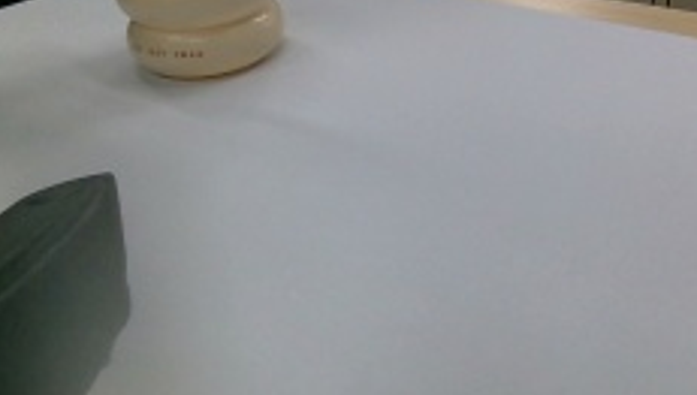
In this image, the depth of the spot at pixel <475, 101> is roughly 14.1 inches.
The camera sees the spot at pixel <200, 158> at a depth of 13.2 inches.
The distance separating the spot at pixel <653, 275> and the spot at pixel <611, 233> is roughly 1.0 inches.
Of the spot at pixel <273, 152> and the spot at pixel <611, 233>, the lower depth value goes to the spot at pixel <611, 233>.
